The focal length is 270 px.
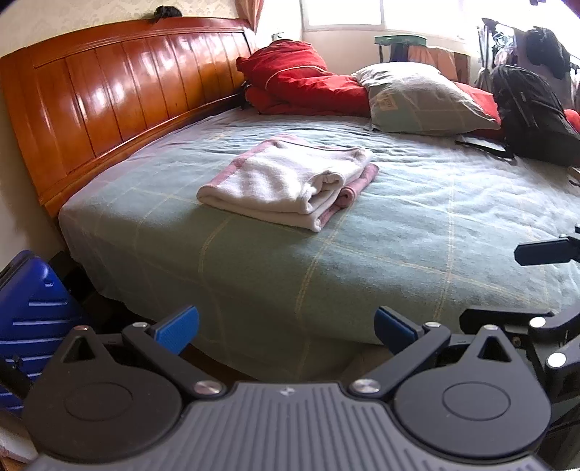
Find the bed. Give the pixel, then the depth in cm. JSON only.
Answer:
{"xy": [253, 275], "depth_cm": 33.8}

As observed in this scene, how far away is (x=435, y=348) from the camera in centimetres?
7.5

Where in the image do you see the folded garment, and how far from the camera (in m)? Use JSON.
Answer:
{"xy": [290, 179], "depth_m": 0.398}

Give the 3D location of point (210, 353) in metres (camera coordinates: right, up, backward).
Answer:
(-0.161, -0.229, -0.517)

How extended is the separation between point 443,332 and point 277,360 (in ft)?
1.208

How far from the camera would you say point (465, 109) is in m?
0.654

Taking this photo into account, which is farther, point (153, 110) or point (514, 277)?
point (153, 110)

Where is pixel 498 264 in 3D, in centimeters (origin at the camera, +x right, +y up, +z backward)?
(27.7, -2.6, -27.5)

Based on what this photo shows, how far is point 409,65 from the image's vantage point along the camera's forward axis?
902 millimetres

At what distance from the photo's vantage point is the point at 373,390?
0.055m

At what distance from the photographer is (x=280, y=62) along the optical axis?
98.9 cm

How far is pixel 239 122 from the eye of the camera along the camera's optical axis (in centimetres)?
97.4

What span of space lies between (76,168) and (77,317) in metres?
0.481

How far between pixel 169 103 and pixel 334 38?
6.715 feet

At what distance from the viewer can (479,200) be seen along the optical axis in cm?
40.2

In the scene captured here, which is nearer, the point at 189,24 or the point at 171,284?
the point at 171,284

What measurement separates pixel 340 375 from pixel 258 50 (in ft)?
4.534

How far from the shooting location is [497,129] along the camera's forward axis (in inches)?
25.07

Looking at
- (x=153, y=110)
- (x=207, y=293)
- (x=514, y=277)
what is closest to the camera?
(x=514, y=277)
